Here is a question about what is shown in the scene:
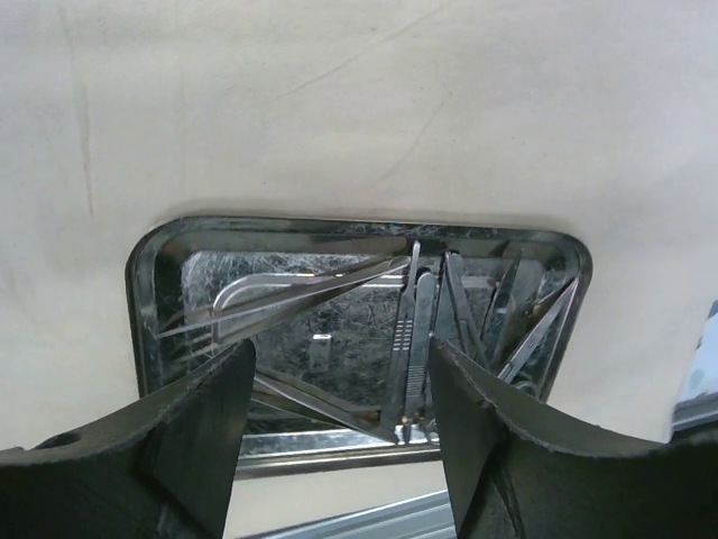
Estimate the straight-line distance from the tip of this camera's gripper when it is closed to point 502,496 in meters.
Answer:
0.080

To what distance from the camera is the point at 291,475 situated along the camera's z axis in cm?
28.1

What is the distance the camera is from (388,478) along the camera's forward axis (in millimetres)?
303

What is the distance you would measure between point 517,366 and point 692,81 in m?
0.181

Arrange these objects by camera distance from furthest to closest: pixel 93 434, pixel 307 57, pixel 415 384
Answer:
pixel 415 384 → pixel 307 57 → pixel 93 434

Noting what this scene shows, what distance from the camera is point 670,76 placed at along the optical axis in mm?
220

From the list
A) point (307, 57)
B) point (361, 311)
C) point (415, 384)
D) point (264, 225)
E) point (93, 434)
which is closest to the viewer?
point (93, 434)

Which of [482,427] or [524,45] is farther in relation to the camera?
[524,45]

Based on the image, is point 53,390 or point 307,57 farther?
point 53,390

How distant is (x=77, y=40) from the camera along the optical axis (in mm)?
164

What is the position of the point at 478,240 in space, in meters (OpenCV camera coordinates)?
(0.060, -0.017, 0.235)

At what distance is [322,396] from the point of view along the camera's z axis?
25.7cm

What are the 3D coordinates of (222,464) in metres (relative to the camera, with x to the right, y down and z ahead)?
(-0.037, 0.049, 0.112)

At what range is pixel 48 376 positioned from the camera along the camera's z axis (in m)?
0.218

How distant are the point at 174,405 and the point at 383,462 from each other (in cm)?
22.5

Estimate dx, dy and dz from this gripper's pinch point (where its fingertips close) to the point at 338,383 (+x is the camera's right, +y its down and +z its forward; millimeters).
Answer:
(-8, 40, 107)

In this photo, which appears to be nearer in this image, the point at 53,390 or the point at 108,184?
the point at 108,184

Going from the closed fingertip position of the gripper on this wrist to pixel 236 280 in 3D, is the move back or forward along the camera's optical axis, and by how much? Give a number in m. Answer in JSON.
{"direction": "forward", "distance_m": 0.069}

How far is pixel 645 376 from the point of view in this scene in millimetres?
316

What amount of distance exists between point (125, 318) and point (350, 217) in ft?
0.399

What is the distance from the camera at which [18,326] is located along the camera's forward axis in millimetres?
204

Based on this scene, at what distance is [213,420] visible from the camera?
0.105 metres

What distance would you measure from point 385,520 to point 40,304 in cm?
26.6

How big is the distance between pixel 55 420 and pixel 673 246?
37.1 centimetres

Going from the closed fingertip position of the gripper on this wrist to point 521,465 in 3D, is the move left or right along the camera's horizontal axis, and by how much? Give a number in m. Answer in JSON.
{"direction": "right", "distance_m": 0.032}

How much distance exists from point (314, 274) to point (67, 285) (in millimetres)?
115

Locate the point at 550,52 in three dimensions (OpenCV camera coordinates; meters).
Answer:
(0.086, -0.103, 0.202)
